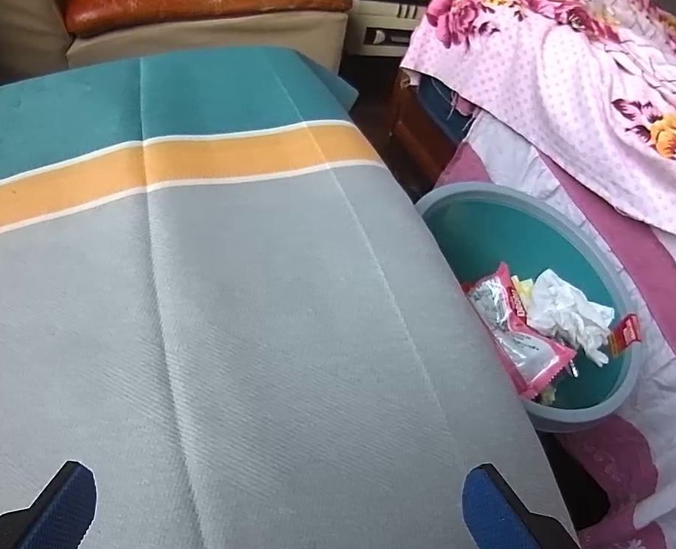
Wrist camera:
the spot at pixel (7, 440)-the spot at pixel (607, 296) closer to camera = the spot at pixel (7, 440)
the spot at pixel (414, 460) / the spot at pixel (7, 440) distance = 17.9 centimeters
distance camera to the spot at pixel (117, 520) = 14.2 centimeters
